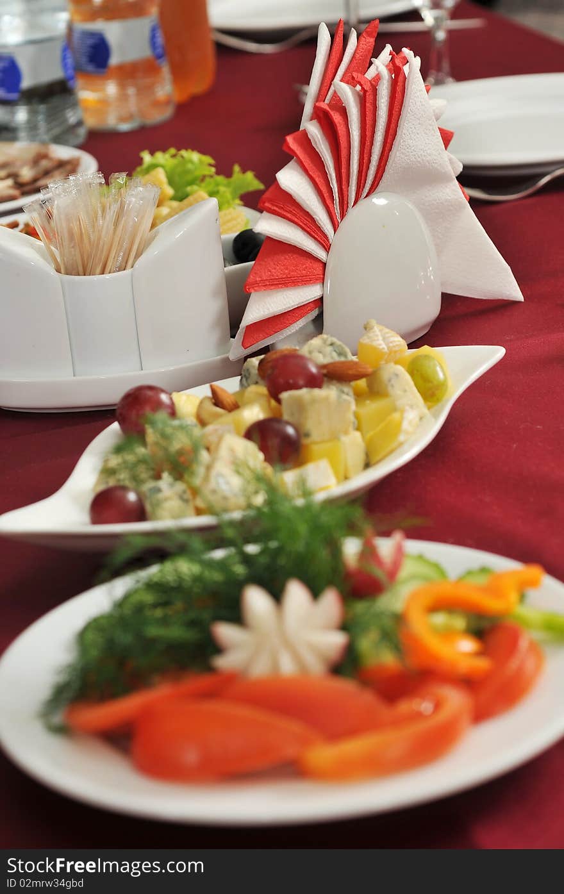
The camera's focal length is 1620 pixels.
- the red tomato slice at <214, 739> longest dimension (centimetres): 6.2
- the white ceramic napkin holder at <378, 274> real width (centimetres): 6.5
- estimated width of the orange bell pepper slice at <396, 739> (centimetres): 2.0
